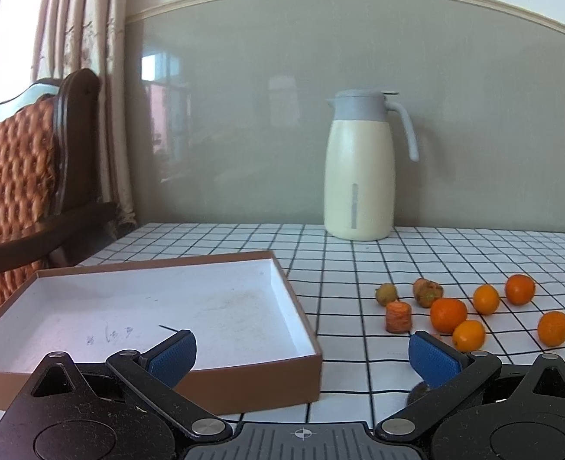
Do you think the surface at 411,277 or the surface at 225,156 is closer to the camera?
the surface at 411,277
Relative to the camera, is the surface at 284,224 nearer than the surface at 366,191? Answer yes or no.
no
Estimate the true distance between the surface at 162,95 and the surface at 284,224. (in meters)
0.436 m
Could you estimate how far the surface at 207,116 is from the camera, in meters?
0.703 m
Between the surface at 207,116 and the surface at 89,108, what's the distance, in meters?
0.303 m
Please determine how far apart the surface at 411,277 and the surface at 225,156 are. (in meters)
0.487 m
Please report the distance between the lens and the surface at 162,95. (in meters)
0.704 m
